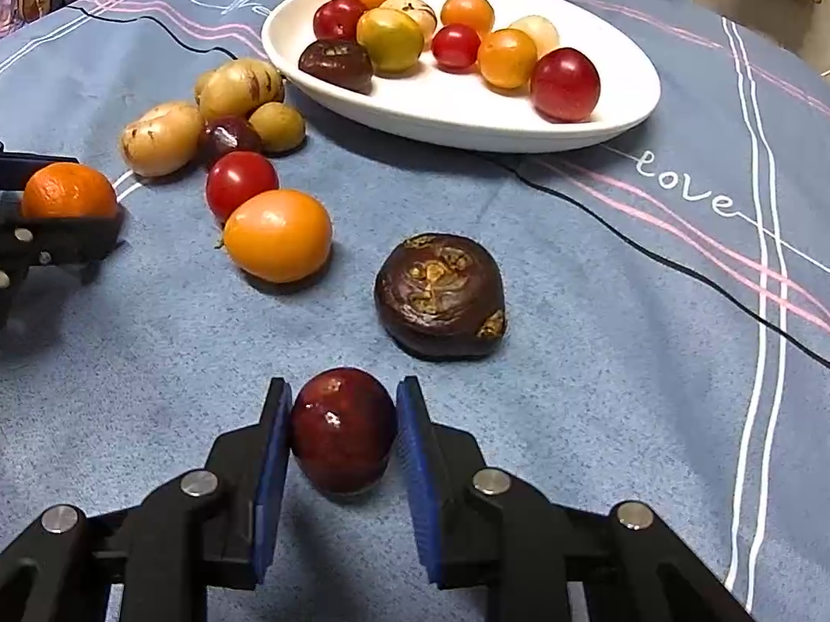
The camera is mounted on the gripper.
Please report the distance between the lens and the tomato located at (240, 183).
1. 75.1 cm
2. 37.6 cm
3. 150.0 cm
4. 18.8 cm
4
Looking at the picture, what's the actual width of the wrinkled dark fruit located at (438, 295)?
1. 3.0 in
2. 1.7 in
2
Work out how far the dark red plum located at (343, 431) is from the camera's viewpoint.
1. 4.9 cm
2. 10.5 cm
2
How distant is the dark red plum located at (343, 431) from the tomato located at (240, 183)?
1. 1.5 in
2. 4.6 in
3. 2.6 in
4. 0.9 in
2
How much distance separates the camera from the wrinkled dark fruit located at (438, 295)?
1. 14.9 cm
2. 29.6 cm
1
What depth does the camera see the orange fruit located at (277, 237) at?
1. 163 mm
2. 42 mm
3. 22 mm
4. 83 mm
1
